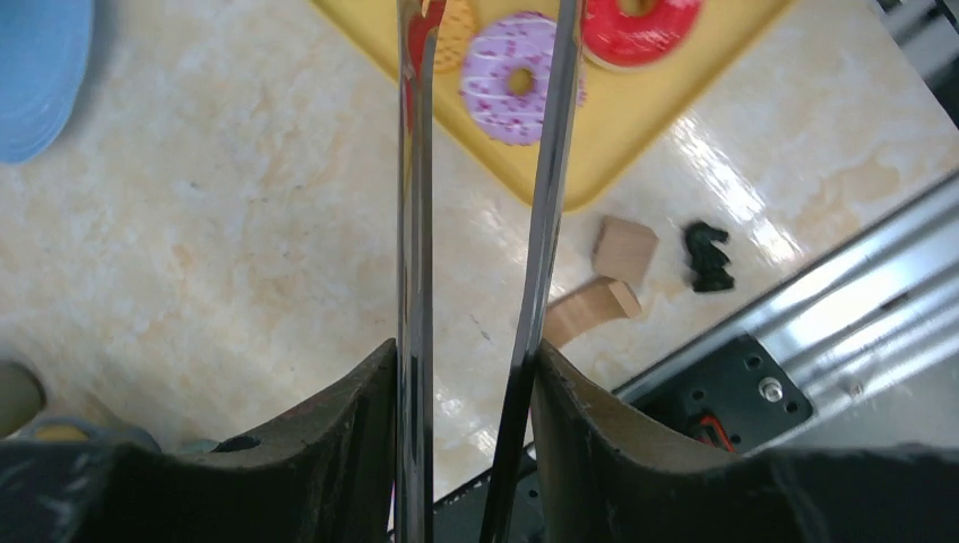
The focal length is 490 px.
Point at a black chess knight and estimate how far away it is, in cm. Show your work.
Pixel: (707, 255)
Endpoints: (704, 222), (713, 291)
Apparent size = sqrt((713 - 704)^2 + (291 - 222)^2) = 70 px
Physical size: about 4.1 cm
Distance = focal length * physical size / apparent size = 490 * 4.1 / 70 = 28.7 cm
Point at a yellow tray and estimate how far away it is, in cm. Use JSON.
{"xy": [611, 125], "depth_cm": 28.6}
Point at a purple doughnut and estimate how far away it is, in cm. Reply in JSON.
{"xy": [518, 77], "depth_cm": 26.8}
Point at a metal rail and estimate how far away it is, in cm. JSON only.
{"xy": [814, 306], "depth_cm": 29.7}
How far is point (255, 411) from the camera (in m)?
0.403
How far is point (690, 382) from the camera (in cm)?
32.1
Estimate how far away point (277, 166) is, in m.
0.334
